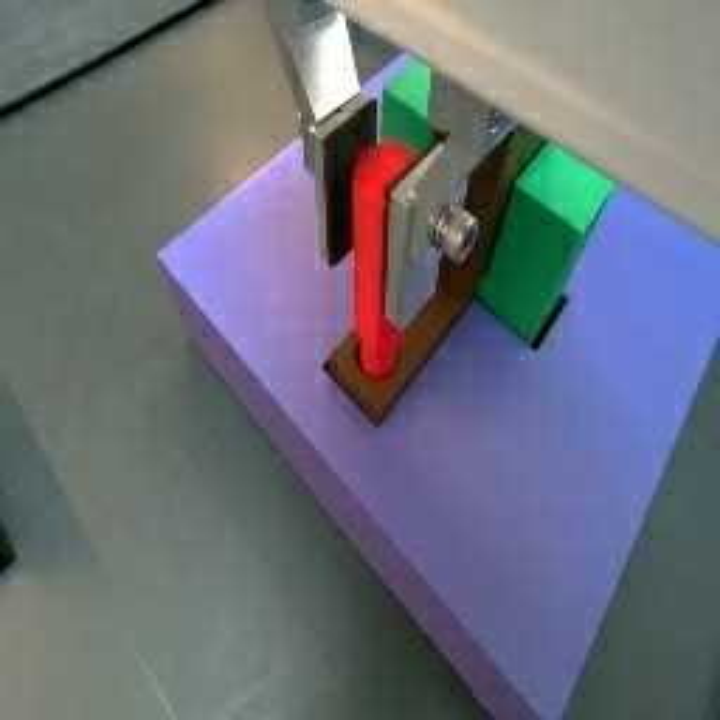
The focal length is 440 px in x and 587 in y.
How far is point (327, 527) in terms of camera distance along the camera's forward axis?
0.737 ft

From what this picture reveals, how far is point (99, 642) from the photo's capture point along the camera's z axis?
19.9 centimetres

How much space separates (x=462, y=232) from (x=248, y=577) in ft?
0.535

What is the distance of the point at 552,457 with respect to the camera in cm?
18.6

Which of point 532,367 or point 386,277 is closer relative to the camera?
point 386,277

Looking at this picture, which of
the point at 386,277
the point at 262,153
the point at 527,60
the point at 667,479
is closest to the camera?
the point at 527,60

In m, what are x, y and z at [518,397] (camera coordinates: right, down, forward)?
(0.075, 0.013, 0.197)

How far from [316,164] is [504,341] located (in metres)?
0.119

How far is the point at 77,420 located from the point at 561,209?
25.7 centimetres

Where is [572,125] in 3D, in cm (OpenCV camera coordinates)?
(3.3, -2.6, 6.5)

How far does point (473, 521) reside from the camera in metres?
0.173

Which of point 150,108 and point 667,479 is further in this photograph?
point 150,108

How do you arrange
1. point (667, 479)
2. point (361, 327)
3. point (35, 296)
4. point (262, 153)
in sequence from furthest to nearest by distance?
point (262, 153) → point (35, 296) → point (667, 479) → point (361, 327)

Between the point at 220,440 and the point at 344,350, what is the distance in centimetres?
9.3

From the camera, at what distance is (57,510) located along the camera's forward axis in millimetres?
223

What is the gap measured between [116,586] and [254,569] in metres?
0.066

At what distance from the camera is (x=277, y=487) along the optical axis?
0.763ft

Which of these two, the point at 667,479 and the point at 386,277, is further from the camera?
the point at 667,479

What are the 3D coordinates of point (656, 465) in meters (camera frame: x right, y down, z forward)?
(0.130, 0.034, 0.186)

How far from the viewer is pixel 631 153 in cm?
6.1

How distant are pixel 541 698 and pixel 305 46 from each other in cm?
17.4

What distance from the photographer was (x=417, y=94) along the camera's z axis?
0.648 feet

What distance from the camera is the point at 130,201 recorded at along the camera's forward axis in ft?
1.041
